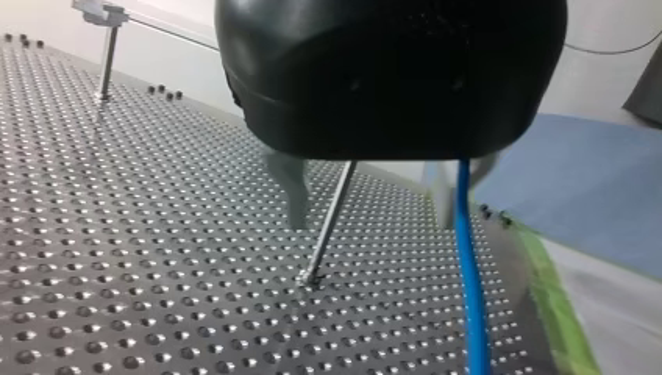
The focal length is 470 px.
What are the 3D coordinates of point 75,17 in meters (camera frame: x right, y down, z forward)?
(-0.668, -0.473, 1.220)

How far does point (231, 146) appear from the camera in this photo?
59.4 cm

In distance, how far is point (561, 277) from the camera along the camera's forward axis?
0.55 metres

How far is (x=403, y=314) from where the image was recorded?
0.36m

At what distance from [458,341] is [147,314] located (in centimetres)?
21.5

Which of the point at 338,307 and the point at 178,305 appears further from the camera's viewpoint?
the point at 338,307

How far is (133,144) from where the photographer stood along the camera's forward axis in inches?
19.51

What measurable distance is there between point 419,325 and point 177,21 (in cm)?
119.0

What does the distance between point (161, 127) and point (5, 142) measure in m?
0.19

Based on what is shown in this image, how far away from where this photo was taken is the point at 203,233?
369mm

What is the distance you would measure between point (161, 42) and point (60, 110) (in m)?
0.76

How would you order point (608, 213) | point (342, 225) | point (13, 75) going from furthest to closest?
point (608, 213)
point (13, 75)
point (342, 225)

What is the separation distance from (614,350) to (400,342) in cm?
23.4

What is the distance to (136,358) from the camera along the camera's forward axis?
0.774 feet

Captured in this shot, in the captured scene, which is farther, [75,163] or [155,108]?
[155,108]

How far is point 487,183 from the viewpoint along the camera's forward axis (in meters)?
0.95

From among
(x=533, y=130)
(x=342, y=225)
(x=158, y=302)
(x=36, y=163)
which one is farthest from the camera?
(x=533, y=130)

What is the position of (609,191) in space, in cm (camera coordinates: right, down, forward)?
(53.6, -2.1, 93.4)

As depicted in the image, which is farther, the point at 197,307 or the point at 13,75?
the point at 13,75

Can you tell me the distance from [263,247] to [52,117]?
28.4 centimetres

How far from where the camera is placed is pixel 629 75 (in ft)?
3.96

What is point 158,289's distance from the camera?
0.964 feet

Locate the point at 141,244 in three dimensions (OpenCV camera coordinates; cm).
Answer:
(-13.4, 2.9, 32.8)
